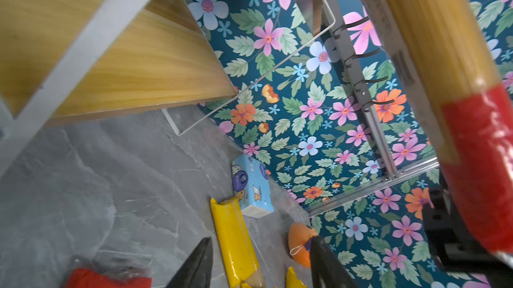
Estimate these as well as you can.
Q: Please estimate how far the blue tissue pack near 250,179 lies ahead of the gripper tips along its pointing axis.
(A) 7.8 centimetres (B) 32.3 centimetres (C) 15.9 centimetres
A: (B)
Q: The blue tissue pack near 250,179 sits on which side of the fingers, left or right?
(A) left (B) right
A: (A)
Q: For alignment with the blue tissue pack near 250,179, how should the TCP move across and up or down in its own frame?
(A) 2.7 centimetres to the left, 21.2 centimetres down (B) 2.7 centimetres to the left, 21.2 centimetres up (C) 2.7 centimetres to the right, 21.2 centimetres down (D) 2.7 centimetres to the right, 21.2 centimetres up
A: (A)
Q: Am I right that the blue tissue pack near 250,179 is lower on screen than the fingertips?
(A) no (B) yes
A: (A)
